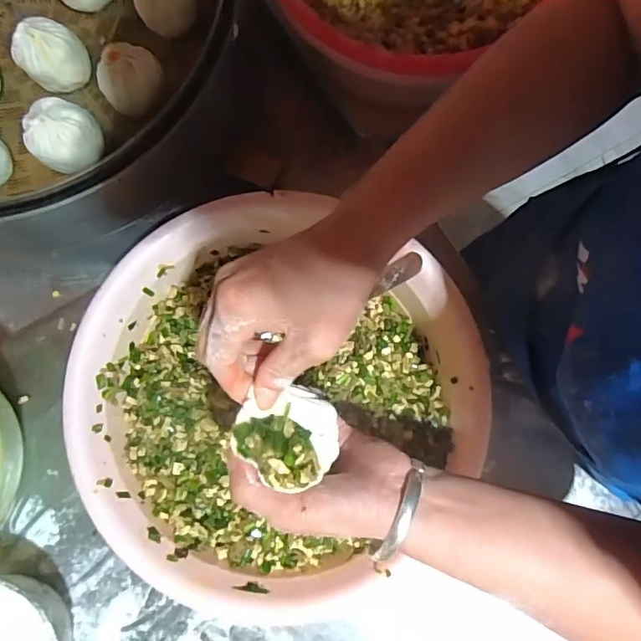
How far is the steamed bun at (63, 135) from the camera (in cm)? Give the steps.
Edges: (22, 136), (103, 136)
Real span ≈ 7.7 cm
Apparent span = 103 - 22 = 81 px
Focal length ≈ 490 px
Distance = focal length * real span / apparent span = 490 * 7.7 / 81 = 46.6 cm
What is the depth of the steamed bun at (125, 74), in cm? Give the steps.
Edges: (128, 43), (128, 116)
Real span ≈ 7.1 cm
Apparent span = 116 - 43 = 73 px
Distance = focal length * real span / apparent span = 490 * 7.1 / 73 = 47.7 cm
